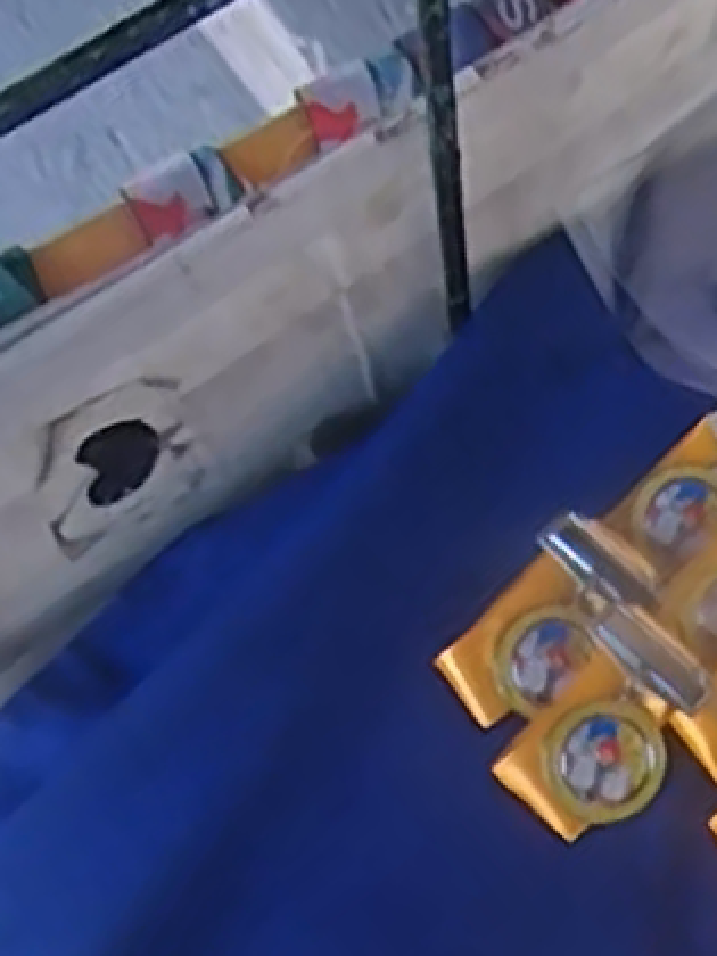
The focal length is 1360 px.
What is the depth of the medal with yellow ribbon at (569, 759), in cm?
42.1
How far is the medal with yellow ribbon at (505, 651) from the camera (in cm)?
43.5
